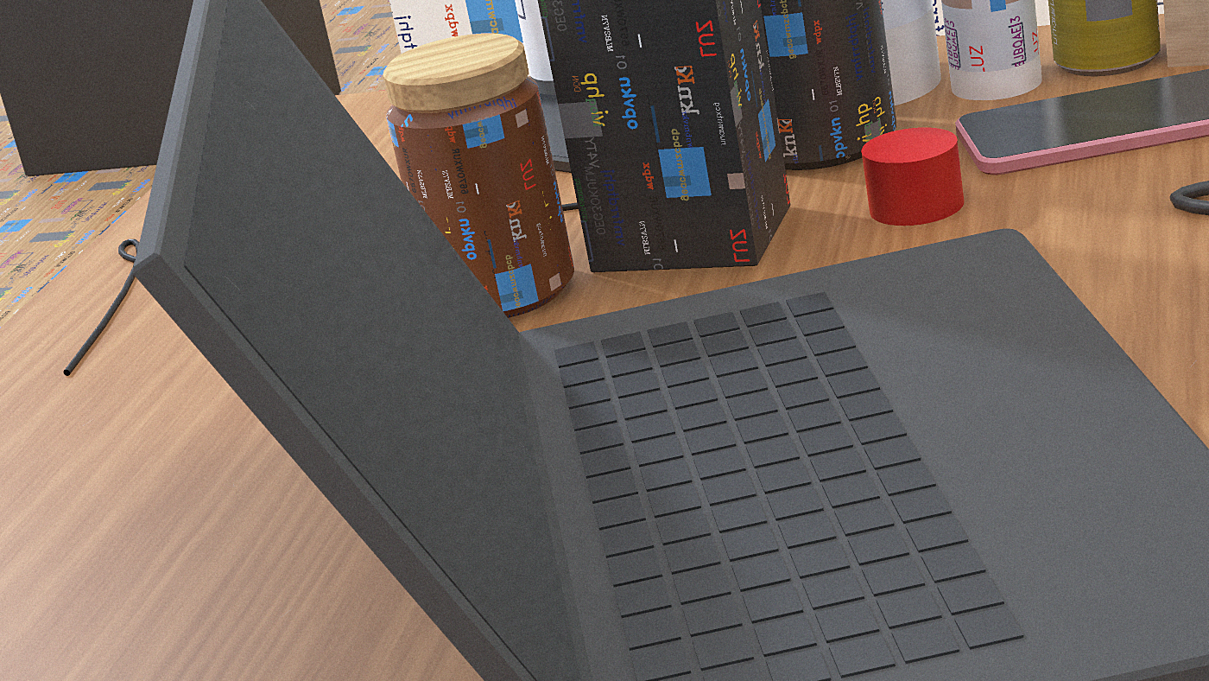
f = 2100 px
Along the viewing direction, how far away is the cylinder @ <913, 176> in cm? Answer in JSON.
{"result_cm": 91.2}
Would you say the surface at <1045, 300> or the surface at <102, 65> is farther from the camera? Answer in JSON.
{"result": "surface at <102, 65>"}
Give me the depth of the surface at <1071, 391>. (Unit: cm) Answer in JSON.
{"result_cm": 73.3}
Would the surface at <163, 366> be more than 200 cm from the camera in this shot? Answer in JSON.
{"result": false}
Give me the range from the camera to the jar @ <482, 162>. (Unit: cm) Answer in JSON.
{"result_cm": 87.4}
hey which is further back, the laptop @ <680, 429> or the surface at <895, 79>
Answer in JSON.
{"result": "surface at <895, 79>"}
